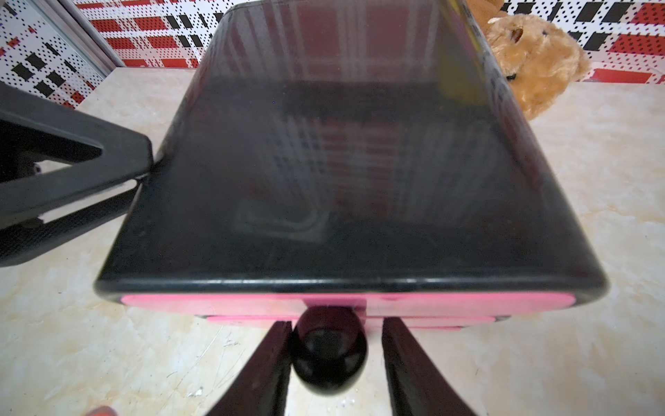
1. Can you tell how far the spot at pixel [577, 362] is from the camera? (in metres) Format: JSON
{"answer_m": 0.202}
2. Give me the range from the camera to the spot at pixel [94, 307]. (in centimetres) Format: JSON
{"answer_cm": 27.7}
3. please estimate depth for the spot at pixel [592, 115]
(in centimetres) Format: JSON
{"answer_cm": 32.7}
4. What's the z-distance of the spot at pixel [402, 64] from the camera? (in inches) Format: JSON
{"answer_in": 4.7}
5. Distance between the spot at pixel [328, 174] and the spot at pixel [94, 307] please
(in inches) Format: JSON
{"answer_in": 14.3}
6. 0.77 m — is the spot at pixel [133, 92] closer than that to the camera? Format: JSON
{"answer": true}
